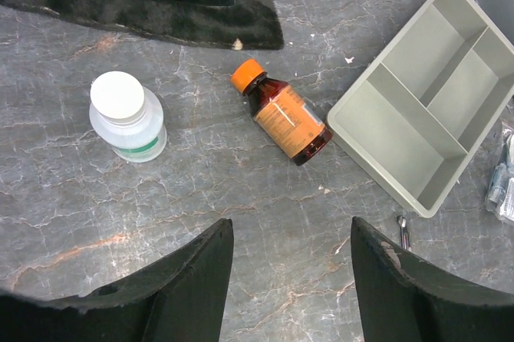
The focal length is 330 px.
Input: So if I just push forward from here, do I pass within 36 mm of the orange-capped bottle at pixel (281, 113)?
(A) Yes (B) No
Output: B
Input: Does the orange cap sit on the left-hand side of the gripper in this picture?
(A) No (B) Yes
Output: B
Input: How far are the tips of the gripper jaws from the white bottle at pixel (126, 111)?
(A) 58 mm (B) 122 mm (C) 84 mm
Output: B
